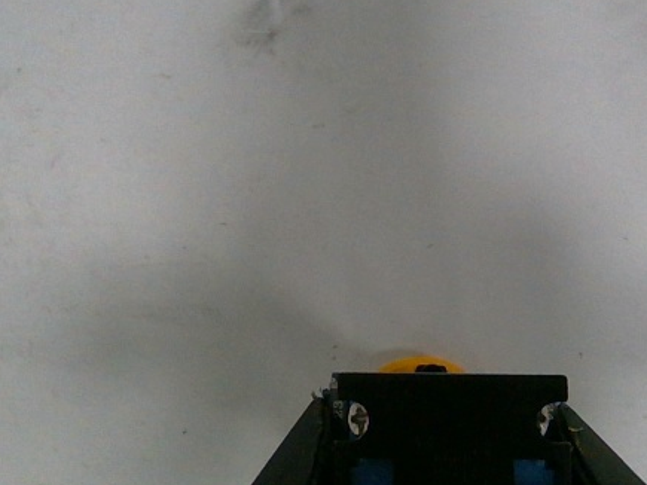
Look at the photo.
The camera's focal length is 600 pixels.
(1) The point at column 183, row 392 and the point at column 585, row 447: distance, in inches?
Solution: 4.3 in
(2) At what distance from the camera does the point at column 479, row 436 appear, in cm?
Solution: 8.3 cm
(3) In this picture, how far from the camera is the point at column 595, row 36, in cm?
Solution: 17.6 cm
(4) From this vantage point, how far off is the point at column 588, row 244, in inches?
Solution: 6.3 in
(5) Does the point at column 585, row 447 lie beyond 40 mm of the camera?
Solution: Yes
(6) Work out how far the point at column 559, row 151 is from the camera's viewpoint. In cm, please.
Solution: 16.8 cm
